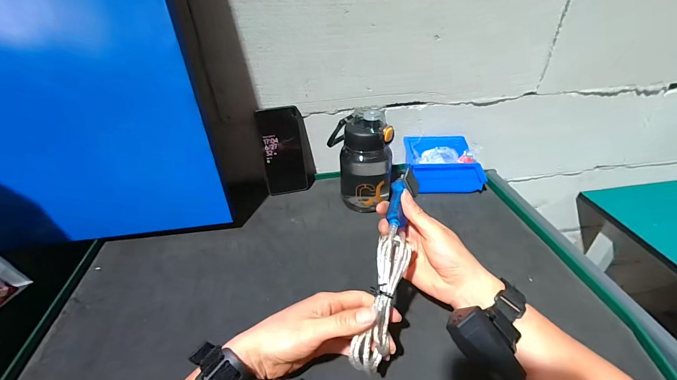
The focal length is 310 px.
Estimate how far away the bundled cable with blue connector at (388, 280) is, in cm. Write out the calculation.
Edges: (413, 173), (363, 371)
Real size across the view ≈ 22.2 cm
Size in the image = √((413 − 363)² + (371 − 173)²) = 204 px
Distance from the camera = focal length × real size / size in the image = 310 × 22.2 / 204 = 33.7 cm
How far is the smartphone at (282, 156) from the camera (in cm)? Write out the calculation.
Edges: (276, 107), (292, 192)
Real size across the view ≈ 15.9 cm
Size in the image = √((292 − 276)² + (192 − 107)²) = 86 px
Distance from the camera = focal length × real size / size in the image = 310 × 15.9 / 86 = 57.3 cm
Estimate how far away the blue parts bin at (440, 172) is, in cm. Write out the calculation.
Edges: (406, 164), (480, 164)
Real size across the view ≈ 13.9 cm
Size in the image = 480 − 406 = 74 px
Distance from the camera = focal length × real size / size in the image = 310 × 13.9 / 74 = 58.2 cm
